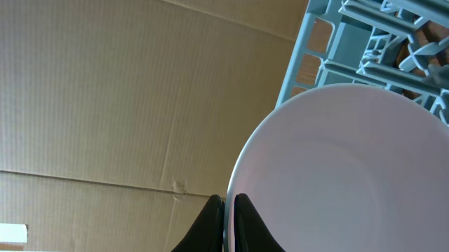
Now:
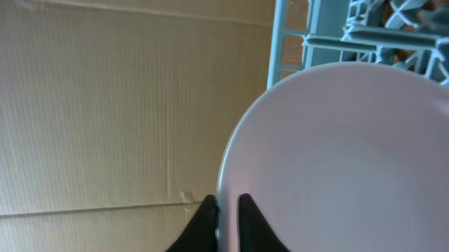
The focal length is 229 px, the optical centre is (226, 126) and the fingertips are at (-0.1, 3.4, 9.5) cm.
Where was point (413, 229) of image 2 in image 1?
out of view
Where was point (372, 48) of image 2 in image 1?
[383, 84]
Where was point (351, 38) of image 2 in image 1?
[365, 73]
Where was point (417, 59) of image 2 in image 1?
[421, 102]
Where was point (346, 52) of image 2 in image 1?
[357, 81]
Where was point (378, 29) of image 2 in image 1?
[390, 69]
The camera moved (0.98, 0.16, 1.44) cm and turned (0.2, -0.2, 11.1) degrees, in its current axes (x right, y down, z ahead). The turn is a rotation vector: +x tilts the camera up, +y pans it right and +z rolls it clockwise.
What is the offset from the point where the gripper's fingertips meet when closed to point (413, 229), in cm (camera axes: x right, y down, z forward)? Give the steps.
Same point in image 1: out of view, so can't triangulate
Depth ≈ 12.0 cm
Right of the camera ≈ 10.0 cm
Down from the camera ≈ 5.5 cm
Offset = (right, down, depth) − fingertips = (10.0, 5.5, 12.0) − (-0.1, 3.4, 9.5) = (10.1, 2.1, 2.5) cm
Between the fingers? no
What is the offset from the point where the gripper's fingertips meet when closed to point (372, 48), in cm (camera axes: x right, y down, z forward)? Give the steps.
Same point in image 1: (383, 84)
Lens distortion: small
Corrected for the turn = (383, 84) rotated by (-0.2, 0.2, -11.1) degrees = (373, 55)
Shift in y = 55 − 48 = 7 px, too small to triangulate
Depth ≈ 22.1 cm
Right of the camera ≈ 14.3 cm
Down from the camera ≈ -7.6 cm
Offset = (right, down, depth) − fingertips = (14.3, -7.6, 22.1) − (-0.1, 3.4, 9.5) = (14.4, -11.0, 12.6) cm
Between the fingers? no
